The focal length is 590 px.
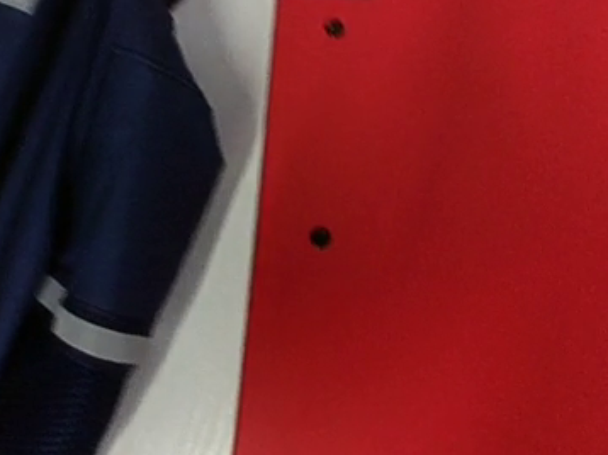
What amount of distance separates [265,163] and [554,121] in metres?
0.120

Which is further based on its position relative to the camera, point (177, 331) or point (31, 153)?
point (177, 331)

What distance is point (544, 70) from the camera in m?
0.228

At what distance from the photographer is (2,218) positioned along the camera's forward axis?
0.580ft

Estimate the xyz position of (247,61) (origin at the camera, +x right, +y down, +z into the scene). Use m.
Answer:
(-0.024, -0.071, 0.244)

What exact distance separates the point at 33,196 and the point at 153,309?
56mm

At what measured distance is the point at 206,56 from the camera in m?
0.246

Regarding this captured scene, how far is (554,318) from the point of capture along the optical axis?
213 mm

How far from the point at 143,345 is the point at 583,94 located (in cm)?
20.1

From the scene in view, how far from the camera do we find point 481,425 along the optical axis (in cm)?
20.7

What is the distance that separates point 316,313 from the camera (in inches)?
8.41

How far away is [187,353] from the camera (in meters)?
0.228

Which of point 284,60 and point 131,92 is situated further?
point 284,60

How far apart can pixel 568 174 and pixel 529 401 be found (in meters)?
0.090

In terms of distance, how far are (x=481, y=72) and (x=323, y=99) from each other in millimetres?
67

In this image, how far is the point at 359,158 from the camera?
222 mm

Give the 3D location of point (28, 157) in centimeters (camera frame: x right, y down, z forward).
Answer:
(-9.0, -2.3, 17.6)

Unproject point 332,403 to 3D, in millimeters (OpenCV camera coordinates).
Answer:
(11, 64, 208)

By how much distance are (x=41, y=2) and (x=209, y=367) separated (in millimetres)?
151

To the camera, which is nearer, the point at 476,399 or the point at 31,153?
the point at 31,153

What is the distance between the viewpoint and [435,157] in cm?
22.2
